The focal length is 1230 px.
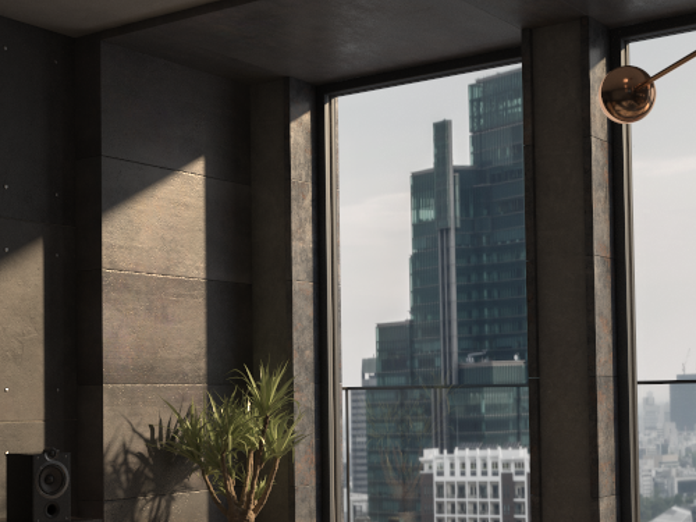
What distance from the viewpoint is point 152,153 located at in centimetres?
683

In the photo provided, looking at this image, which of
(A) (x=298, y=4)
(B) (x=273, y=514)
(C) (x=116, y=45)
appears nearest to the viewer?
(A) (x=298, y=4)

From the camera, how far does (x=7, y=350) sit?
243 inches

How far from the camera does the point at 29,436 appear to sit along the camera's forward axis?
6.23m

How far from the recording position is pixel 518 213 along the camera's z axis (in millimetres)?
6693

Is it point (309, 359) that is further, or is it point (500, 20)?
point (309, 359)

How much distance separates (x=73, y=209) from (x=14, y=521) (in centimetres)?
172

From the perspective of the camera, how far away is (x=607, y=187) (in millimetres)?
6276

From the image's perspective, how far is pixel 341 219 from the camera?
7.40 meters

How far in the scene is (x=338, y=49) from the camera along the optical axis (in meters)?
6.79

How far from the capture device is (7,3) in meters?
6.14

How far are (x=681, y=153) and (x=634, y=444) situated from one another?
58.7 inches

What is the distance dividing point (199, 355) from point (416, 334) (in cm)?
124

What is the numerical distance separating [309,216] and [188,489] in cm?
176

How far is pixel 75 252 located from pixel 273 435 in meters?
1.43

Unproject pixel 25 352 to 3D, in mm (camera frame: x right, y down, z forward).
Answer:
(-1626, 468, 6252)

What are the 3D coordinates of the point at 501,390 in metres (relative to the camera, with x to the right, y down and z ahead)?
(0.84, 0.71, 6.66)

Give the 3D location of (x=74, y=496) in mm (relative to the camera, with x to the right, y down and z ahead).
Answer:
(-1432, 1234, 6422)

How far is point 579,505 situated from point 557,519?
5.8 inches

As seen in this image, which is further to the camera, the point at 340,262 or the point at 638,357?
the point at 340,262

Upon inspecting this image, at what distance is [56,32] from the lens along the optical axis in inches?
260

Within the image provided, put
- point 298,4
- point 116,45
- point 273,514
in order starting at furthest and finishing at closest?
point 273,514 > point 116,45 > point 298,4

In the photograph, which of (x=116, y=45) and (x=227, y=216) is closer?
(x=116, y=45)
